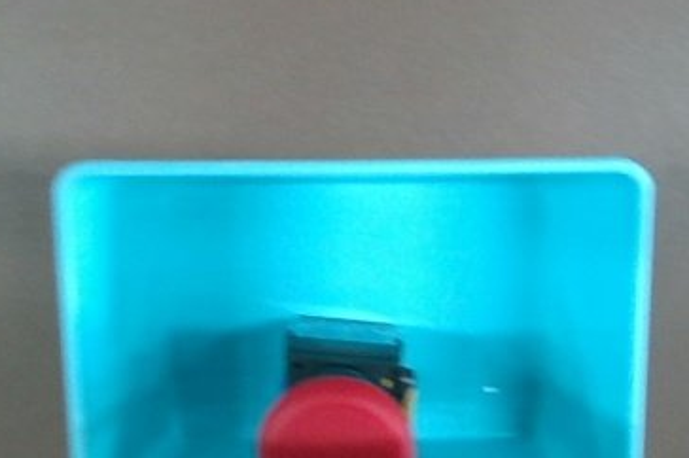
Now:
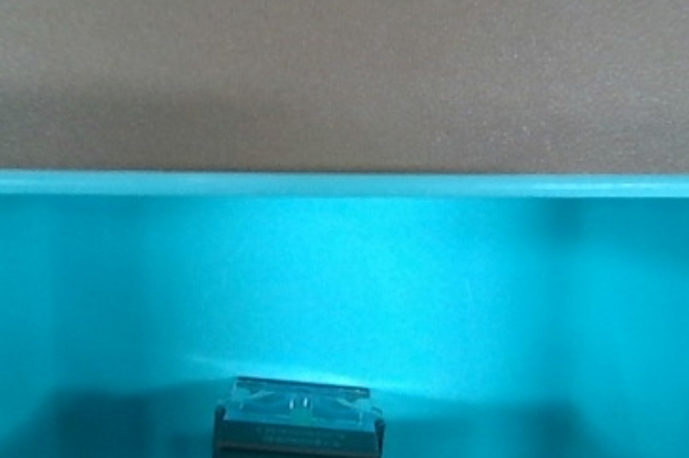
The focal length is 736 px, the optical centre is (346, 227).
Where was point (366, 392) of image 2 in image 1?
[392, 326]
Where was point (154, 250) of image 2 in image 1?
[237, 227]
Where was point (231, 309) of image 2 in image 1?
[292, 267]
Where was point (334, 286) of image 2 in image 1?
[364, 249]
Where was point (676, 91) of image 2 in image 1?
[604, 101]
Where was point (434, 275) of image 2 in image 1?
[436, 239]
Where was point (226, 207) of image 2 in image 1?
[287, 194]
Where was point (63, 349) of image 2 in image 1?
[175, 298]
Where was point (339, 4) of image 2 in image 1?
[361, 51]
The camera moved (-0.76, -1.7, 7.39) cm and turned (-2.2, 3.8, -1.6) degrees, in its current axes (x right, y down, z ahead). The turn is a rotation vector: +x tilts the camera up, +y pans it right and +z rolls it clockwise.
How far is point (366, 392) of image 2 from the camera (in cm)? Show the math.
In image 1: (392, 326)
Lens distortion: small
Corrected for the turn = (392, 326) rotated by (2.2, -3.8, 1.6) degrees = (341, 298)
Shift in y = 298 - 392 = -94 px
Pixels from centre = 298 - 227 = 71 px
Depth = (focal length · move down - pixels from centre · move ahead) / shift = (736 · (-1.7) - 71 · 7.39) / (-94) = (-1251.2 - 524.69) / (-94) = -1775.89 / (-94) = 18.9 cm
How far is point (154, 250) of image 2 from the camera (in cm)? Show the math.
In image 1: (237, 227)
Lens distortion: small
Corrected for the turn = (237, 227) rotated by (2.2, -3.8, 1.6) degrees = (187, 195)
Shift in y = 195 - 250 = -55 px
Pixels from centre = 195 - 227 = -32 px
Depth = (focal length · move down - pixels from centre · move ahead) / shift = (736 · (-1.7) - (-32) · 7.39) / (-55) = (-1251.2 - (-236.48)) / (-55) = -1014.72 / (-55) = 18.4 cm
